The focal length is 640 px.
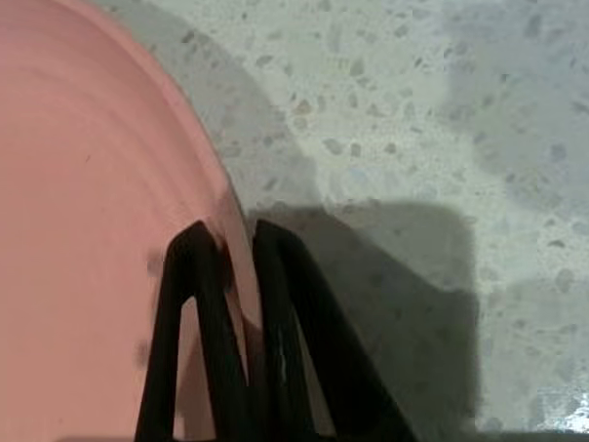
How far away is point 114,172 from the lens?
15.4 cm

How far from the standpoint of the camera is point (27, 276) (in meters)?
0.160

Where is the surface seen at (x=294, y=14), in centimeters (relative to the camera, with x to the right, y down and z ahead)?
(-0.1, -5.1, 16.3)

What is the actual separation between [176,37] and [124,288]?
0.068 meters

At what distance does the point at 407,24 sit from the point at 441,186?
40 mm

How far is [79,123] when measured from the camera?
0.157 metres

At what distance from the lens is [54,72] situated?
15.7 cm

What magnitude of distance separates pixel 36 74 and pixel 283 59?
6.4 cm

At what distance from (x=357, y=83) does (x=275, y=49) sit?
0.075ft

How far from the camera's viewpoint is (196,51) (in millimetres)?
166

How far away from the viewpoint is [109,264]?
15.4 centimetres

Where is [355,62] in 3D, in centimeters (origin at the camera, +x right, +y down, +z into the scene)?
(1.3, -3.7, 15.6)

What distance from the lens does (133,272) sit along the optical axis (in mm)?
152

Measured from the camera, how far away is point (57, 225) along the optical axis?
0.159 meters
